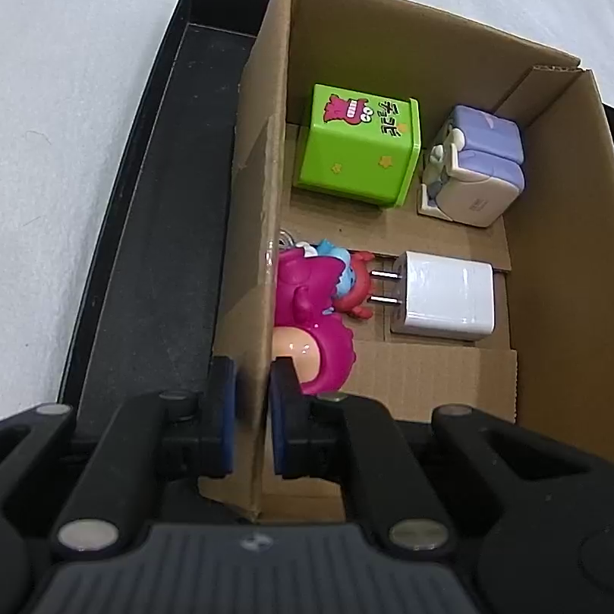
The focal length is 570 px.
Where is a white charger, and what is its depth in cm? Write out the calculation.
Position in the image: (444, 298)
Opposite edges: (429, 335), (439, 256)
Size in pixels = √((439 − 429)² + (335 − 256)²) = 80 px
Actual size ≈ 3.8 cm
Depth = focal length × actual size / size in pixels = 570 × 3.8 / 80 = 27.1 cm
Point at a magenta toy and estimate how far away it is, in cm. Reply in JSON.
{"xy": [313, 336], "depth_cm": 20.8}
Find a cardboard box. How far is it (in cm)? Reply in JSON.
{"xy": [562, 366], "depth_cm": 22.5}
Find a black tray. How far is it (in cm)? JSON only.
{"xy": [145, 325], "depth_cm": 24.5}
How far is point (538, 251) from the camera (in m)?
0.258
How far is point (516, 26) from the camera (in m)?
0.381
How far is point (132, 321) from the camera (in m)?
0.245
